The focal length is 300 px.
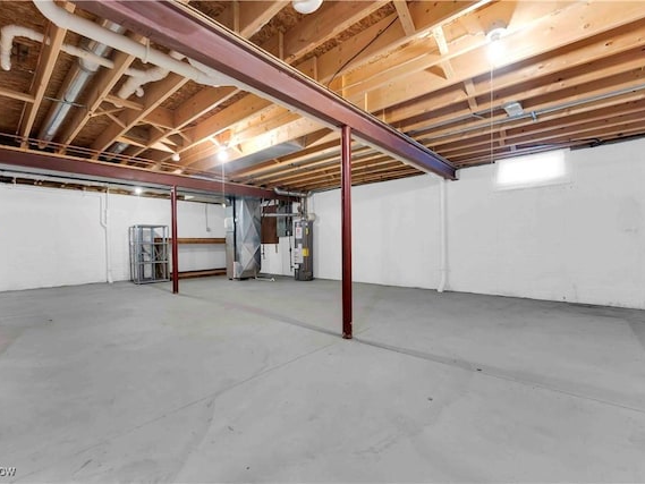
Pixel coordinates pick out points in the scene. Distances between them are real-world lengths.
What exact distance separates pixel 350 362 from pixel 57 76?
4075mm

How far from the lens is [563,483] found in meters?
1.25

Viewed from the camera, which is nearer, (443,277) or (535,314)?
(535,314)

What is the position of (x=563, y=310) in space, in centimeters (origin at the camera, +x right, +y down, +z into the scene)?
(335, 95, 431)

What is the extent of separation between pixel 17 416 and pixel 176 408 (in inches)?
34.4

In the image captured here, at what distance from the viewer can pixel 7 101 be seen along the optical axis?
11.9 ft

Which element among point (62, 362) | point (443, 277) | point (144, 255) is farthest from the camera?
point (144, 255)

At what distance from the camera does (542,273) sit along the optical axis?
5.00m

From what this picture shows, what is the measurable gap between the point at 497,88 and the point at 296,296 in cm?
413

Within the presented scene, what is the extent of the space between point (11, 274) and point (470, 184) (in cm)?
955

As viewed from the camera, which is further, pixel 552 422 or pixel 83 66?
pixel 83 66

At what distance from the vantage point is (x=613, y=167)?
4.47 m

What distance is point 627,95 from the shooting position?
10.4ft

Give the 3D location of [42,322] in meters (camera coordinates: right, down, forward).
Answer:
(-3.52, 1.01, 3.72)

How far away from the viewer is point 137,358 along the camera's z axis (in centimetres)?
253

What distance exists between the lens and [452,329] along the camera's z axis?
11.2 ft

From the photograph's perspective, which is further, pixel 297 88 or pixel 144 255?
pixel 144 255

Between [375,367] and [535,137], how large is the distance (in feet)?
13.7

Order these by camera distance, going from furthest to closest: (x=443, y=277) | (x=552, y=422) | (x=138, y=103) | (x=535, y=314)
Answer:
1. (x=443, y=277)
2. (x=535, y=314)
3. (x=138, y=103)
4. (x=552, y=422)

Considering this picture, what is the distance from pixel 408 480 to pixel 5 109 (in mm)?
5764

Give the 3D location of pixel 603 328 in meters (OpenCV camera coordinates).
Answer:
(3.10, 0.95, 3.44)

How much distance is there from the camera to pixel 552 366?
2406 mm

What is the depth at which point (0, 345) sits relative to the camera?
2867 millimetres
